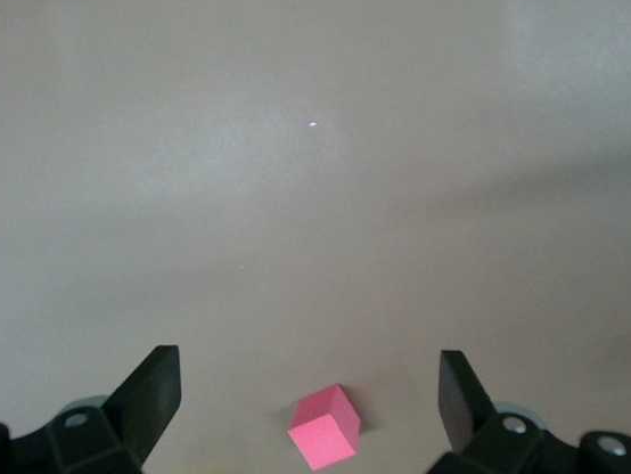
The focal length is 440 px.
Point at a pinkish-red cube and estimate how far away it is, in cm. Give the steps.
Pixel: (324, 426)
Opposite edges: (295, 443), (355, 413)
Span in pixels = √((355 − 295)² + (443 − 413)²) = 67 px
Real span ≈ 8.2 cm
Depth = focal length × real span ÷ span in pixels = 440 × 8.2 ÷ 67 = 53.9 cm
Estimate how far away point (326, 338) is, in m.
0.555
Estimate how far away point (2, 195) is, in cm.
57.9
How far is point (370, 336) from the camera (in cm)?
54.6
